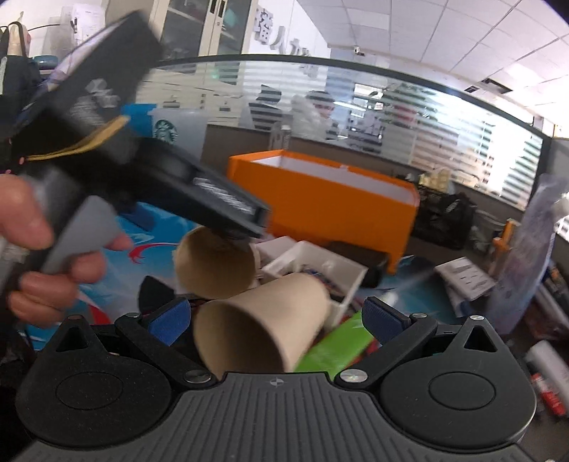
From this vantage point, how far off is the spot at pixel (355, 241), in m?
0.348
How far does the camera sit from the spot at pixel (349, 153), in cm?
59.4
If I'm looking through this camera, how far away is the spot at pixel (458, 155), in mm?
489
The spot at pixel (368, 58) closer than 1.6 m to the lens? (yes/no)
no
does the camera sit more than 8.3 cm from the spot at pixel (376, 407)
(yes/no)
no
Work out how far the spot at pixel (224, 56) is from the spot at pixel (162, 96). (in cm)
27.6
